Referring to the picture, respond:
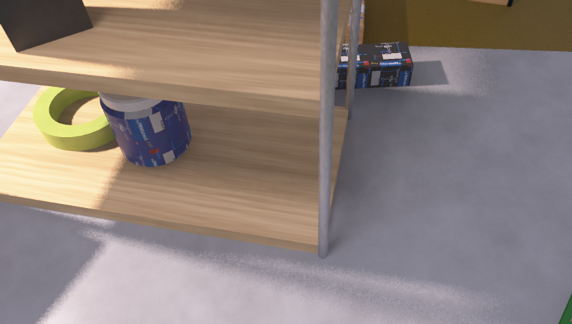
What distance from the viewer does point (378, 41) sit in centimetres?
212.3

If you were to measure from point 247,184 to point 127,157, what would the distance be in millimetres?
139

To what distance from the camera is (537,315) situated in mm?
440

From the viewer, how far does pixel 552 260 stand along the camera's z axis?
47.3 centimetres

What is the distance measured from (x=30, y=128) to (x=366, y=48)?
429 mm

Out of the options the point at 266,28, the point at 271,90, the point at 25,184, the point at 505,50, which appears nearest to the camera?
the point at 271,90

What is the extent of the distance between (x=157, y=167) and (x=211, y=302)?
170 mm

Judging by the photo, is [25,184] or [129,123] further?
[25,184]

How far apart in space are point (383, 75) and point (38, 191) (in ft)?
1.401

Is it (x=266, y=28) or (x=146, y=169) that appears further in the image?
(x=146, y=169)

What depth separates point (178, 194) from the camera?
1.718 feet

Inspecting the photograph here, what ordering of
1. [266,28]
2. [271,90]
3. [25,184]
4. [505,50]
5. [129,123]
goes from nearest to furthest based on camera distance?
[271,90] → [266,28] → [129,123] → [25,184] → [505,50]

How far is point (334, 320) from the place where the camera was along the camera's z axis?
17.53 inches

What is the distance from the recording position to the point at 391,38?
213.1 cm

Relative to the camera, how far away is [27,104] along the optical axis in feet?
2.050

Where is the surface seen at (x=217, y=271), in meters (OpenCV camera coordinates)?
(-0.067, 0.107, 0.482)

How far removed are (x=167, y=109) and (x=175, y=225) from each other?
119 millimetres

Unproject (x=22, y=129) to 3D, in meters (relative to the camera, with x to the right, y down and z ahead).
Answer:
(-0.320, -0.040, 0.597)

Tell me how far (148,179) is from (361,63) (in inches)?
11.63

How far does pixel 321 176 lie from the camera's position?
386 millimetres

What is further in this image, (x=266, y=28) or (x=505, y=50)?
(x=505, y=50)

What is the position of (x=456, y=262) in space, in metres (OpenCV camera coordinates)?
(0.166, 0.098, 0.476)

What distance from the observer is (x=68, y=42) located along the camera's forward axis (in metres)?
0.386
